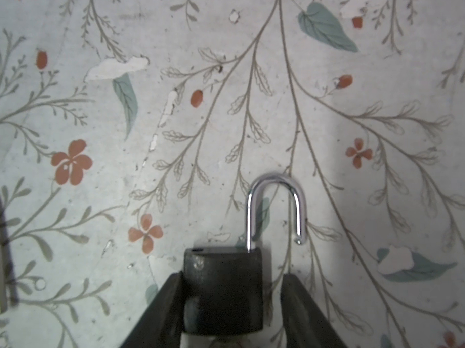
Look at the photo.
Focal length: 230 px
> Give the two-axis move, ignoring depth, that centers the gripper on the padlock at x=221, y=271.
0.4 centimetres to the left / 1.1 centimetres up.
